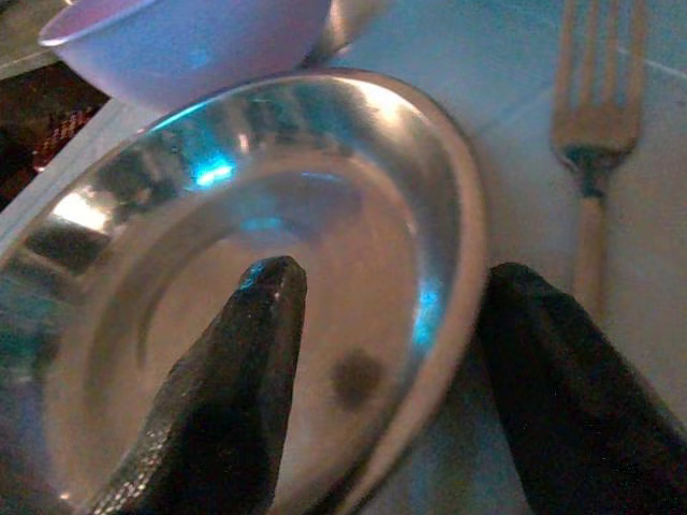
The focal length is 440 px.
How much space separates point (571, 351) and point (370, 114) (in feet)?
0.317

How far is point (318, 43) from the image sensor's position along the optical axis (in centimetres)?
22.3

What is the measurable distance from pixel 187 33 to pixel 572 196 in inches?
5.50

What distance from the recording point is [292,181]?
0.546 feet

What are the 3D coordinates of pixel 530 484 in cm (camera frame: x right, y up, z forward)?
(3.1, -3.8, 7.2)

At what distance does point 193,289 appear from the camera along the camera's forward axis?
167 mm

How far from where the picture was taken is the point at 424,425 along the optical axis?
0.070 meters

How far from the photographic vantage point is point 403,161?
132 millimetres

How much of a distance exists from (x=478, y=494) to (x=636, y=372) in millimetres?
34

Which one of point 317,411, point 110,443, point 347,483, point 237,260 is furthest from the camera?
point 237,260

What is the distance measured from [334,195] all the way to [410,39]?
8.9 cm

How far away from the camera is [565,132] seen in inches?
4.87

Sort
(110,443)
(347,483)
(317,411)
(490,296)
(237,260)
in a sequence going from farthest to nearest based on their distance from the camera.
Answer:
(237,260)
(110,443)
(317,411)
(490,296)
(347,483)

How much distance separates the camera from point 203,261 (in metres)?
0.172

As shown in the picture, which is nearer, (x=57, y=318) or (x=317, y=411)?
(x=317, y=411)

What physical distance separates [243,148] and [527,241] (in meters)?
0.115

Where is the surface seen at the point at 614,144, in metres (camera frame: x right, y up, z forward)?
(0.073, 0.030, 0.116)

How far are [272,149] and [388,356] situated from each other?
98 millimetres

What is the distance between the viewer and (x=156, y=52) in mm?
158

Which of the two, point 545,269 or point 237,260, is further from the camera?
point 237,260

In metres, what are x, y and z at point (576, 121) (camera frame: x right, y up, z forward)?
(0.067, 0.038, 0.125)

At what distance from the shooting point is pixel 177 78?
6.64 inches
